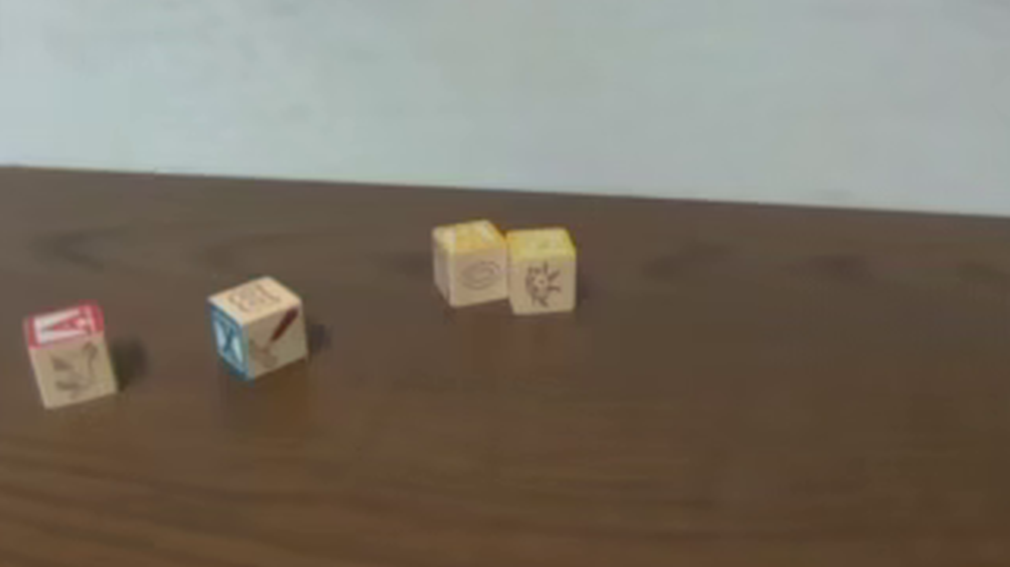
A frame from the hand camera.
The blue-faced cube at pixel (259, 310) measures 1.4 inches across.
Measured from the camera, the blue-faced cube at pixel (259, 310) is 16.7 inches away.
